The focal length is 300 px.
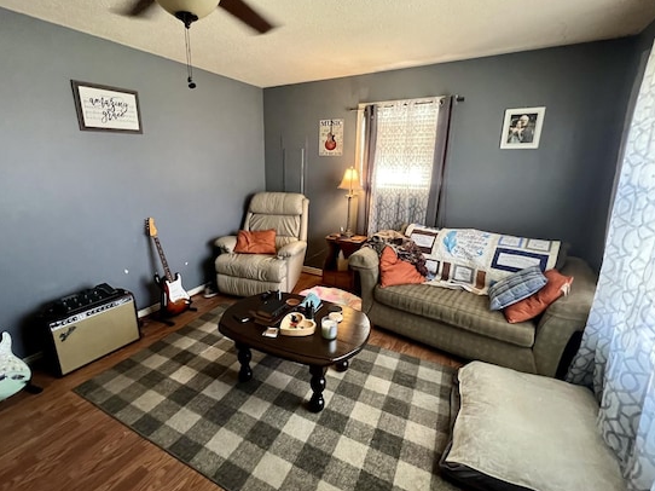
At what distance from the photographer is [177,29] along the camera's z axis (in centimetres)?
209

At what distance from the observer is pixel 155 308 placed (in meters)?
2.82

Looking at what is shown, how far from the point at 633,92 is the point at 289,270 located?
9.55 feet

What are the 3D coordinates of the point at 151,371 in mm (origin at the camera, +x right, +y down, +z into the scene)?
(-1246, 888, 2006)

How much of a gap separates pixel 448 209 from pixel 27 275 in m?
3.59

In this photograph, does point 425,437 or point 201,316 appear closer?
point 425,437

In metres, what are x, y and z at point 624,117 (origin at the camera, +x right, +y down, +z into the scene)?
(2.16, -0.94, 2.41)

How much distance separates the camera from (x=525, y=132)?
276cm

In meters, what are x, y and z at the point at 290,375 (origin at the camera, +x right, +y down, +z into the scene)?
(-0.27, 0.90, 2.06)

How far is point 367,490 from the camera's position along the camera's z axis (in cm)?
136

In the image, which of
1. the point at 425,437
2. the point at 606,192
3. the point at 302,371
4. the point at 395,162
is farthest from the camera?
the point at 395,162

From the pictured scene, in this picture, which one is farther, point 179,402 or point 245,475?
point 179,402

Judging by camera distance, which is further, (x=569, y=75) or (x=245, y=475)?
(x=569, y=75)

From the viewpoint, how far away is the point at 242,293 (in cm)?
314

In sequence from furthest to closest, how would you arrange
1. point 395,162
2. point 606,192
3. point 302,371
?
point 395,162, point 606,192, point 302,371

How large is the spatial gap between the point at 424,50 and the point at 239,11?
1580mm

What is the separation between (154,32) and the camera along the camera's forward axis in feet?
6.95

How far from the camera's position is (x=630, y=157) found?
1680mm

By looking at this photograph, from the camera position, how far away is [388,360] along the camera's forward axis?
90.2 inches

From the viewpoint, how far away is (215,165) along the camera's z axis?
333cm

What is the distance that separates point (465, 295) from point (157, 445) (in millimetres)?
2285

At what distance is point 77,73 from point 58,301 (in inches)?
66.5

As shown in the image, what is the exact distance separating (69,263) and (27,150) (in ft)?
2.74
